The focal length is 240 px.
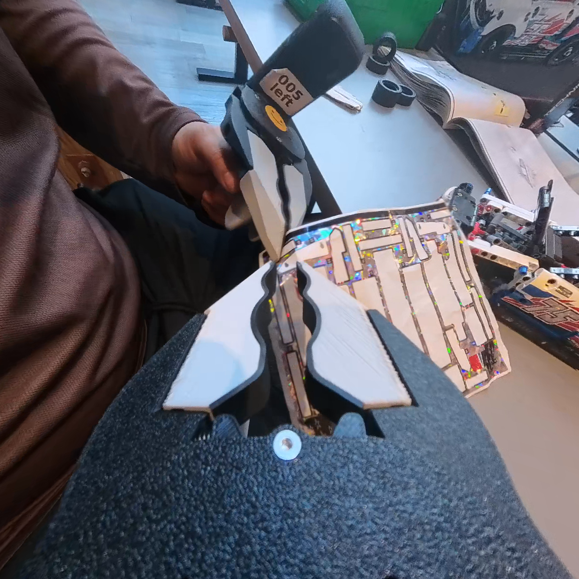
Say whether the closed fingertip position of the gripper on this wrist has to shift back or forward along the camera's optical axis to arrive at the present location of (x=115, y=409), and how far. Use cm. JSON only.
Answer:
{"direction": "back", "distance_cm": 9.1}

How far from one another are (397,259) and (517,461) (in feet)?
0.565

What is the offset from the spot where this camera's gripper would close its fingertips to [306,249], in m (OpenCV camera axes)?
(0.012, -0.013, 0.010)

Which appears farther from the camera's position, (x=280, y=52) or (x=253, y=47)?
(x=253, y=47)

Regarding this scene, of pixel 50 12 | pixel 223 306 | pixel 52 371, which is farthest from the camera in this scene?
pixel 50 12

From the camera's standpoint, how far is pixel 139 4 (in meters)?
1.873

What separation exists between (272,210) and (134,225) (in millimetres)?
231

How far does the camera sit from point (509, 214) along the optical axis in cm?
25.9

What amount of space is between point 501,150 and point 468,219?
0.273 meters

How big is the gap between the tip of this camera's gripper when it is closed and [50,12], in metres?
0.312

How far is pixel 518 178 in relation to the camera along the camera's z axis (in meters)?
0.375

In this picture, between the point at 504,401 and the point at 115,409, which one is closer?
the point at 115,409

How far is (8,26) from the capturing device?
20.2cm

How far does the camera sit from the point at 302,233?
0.167 metres

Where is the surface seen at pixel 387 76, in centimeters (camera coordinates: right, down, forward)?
(18.9, -40.8, 46.6)

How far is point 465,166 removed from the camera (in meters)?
0.369

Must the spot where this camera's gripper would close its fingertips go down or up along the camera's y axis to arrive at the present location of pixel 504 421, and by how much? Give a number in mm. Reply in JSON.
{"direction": "down", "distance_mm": 118}

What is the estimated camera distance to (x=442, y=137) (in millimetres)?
398

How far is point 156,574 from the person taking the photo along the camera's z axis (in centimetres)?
3.6

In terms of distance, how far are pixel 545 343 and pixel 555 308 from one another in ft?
0.119

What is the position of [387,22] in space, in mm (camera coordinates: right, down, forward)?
(202, -550, 501)

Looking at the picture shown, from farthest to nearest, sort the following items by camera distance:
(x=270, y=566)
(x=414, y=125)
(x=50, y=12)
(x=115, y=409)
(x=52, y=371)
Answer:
(x=414, y=125) > (x=50, y=12) > (x=52, y=371) > (x=115, y=409) > (x=270, y=566)

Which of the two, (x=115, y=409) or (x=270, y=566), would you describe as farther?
(x=115, y=409)

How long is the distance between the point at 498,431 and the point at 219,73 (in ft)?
7.011

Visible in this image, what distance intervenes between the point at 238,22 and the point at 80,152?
705 millimetres

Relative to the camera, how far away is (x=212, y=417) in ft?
0.204

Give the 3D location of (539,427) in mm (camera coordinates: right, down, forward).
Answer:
(200, 111, 195)
